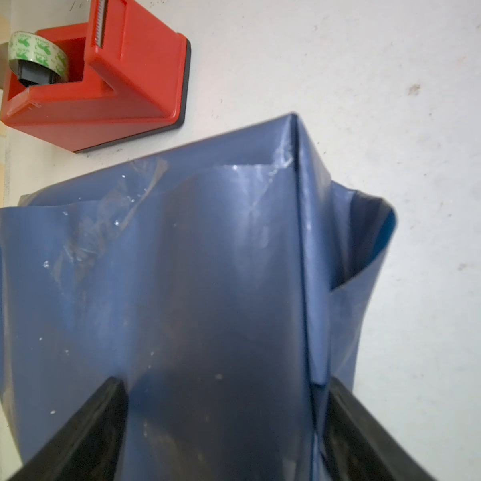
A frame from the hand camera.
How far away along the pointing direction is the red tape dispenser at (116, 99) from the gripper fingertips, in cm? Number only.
13.6
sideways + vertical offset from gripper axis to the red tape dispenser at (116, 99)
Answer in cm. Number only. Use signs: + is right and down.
-7.1, -8.5
